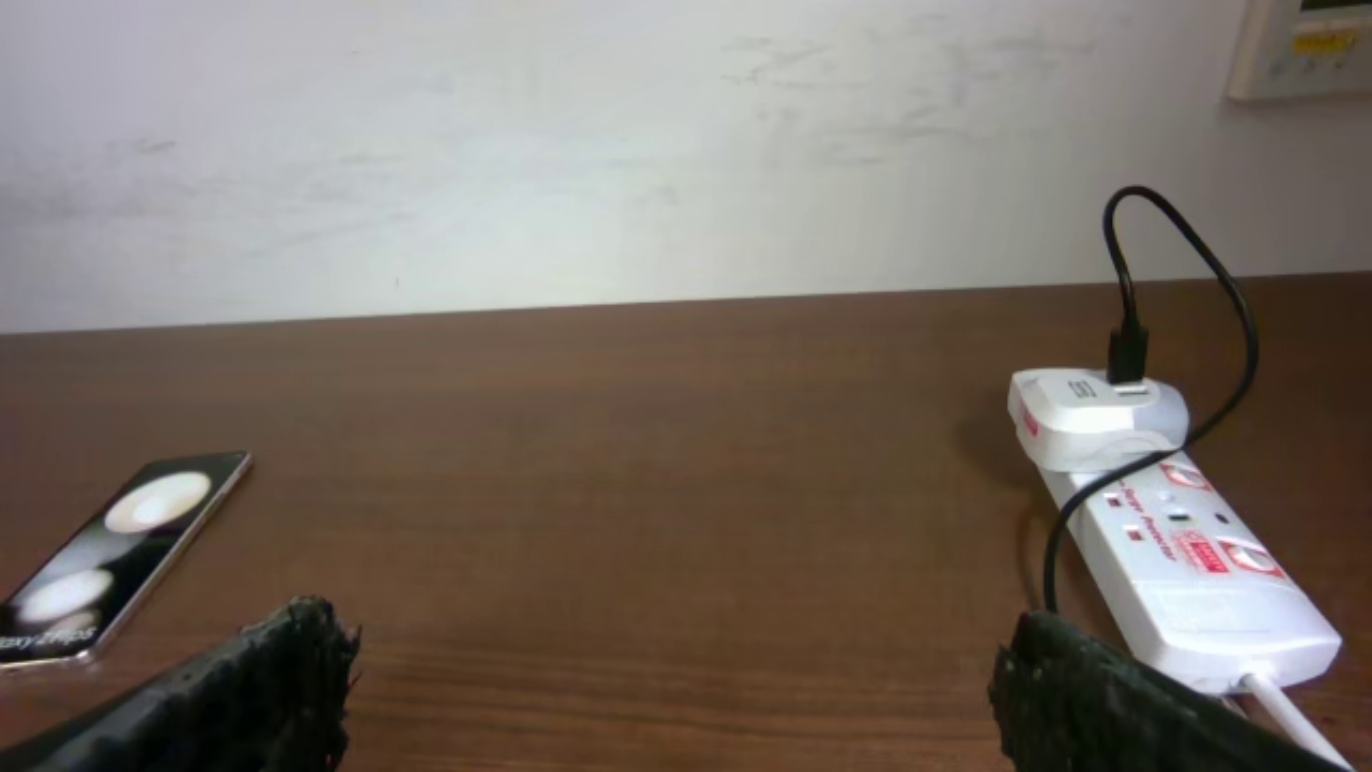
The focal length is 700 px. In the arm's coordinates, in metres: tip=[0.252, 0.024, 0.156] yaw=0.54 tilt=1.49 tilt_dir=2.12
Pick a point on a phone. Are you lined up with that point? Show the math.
Phone: at (78, 599)
Where the gripper would land if it went straight down: below the picture
Offset right in the picture ≈ -0.326 m
Offset up in the picture ≈ 0.185 m
Picture right, in the arm's axes = (cos(yaw), sin(yaw)) = (cos(0.54), sin(0.54)) = (0.858, 0.514)
Picture up, in the arm's axes = (-sin(yaw), cos(yaw)) = (-0.514, 0.858)
Move = offset right × picture right + offset up × picture up = -0.326 × (0.858, 0.514) + 0.185 × (-0.514, 0.858) = (-0.375, -0.009) m
Target = tip + move = (0.252, 0.024) + (-0.375, -0.009) = (-0.123, 0.015) m
Distance to move = √((-0.375)² + (-0.009)²) = 0.375 m
Lined up (within 0.02 m)? 0.375 ≥ 0.02, so no
